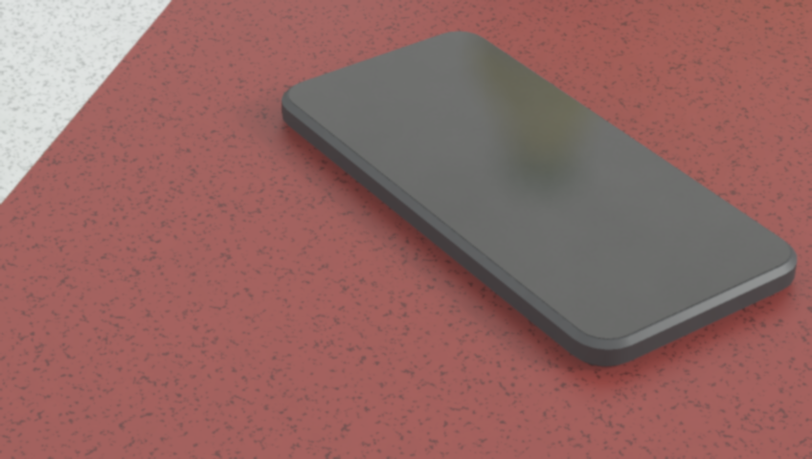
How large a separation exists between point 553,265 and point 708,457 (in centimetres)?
7.0

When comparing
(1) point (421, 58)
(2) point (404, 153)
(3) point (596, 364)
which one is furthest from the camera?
(1) point (421, 58)

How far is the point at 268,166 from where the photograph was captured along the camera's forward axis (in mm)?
542

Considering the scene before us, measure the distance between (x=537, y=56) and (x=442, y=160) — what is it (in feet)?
0.252

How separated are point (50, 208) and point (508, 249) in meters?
0.124

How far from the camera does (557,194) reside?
51.8 centimetres

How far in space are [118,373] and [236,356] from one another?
0.028 meters

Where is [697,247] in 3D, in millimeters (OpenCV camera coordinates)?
(74, 4, 500)

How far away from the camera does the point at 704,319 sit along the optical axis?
1.582ft

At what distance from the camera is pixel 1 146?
199.5 centimetres

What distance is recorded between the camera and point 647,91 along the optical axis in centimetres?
57.8

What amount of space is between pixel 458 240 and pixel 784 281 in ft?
0.271

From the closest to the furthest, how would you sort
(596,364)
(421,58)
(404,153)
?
(596,364)
(404,153)
(421,58)

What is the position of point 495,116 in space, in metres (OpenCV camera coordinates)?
(0.025, -0.032, 0.550)

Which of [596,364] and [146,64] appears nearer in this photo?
[596,364]

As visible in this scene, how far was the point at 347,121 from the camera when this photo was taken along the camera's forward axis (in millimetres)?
546

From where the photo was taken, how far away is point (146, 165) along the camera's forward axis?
54.2cm

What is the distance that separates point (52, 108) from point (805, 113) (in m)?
1.566

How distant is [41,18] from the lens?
7.262 ft

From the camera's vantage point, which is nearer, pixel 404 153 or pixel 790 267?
pixel 790 267

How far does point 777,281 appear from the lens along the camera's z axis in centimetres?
49.3

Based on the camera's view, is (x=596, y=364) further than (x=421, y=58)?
No

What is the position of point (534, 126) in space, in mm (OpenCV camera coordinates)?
(36, -28, 546)
